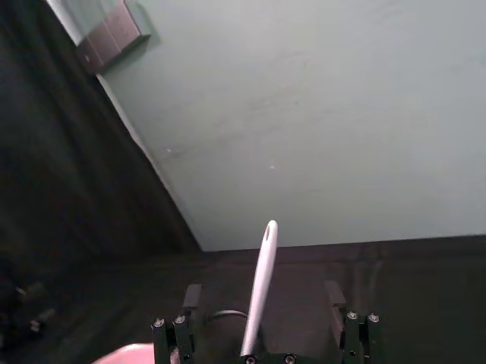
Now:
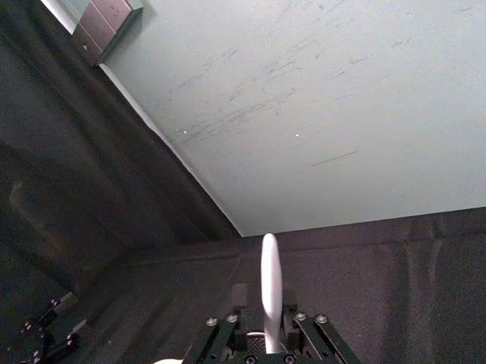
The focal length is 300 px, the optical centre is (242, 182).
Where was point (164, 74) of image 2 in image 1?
[158, 95]
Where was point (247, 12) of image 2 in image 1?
[243, 56]
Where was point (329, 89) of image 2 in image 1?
[304, 131]
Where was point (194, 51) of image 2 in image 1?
[190, 80]
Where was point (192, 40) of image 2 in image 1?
[190, 70]
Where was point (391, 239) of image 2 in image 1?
[341, 258]
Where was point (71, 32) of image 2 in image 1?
[76, 43]
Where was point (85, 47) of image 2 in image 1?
[87, 58]
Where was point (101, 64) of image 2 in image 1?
[98, 76]
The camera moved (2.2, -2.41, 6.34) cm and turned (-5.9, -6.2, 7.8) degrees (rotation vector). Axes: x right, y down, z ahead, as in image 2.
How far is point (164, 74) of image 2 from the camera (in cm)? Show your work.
In image 1: (158, 95)
Lens distortion: small
Without the rotation = (158, 95) rotated by (5.9, 6.2, -7.8) degrees = (177, 74)
Parallax in x = 177 - 164 = 13 px
Pixels from centre = 177 - 242 = -65 px
Depth = (focal length * move right - pixels from centre * move ahead) / parallax = (300 * 2.2 - (-65) * 6.34) / 13 = (660 - (-412.1)) / 13 = 1072.1 / 13 = 82.5 cm
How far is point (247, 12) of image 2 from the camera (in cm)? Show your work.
In image 1: (243, 56)
Lens distortion: small
Without the rotation = (243, 56) rotated by (5.9, 6.2, -7.8) degrees = (256, 16)
Parallax in x = 256 - 247 = 9 px, too small to triangulate
Depth: about 60.9 cm
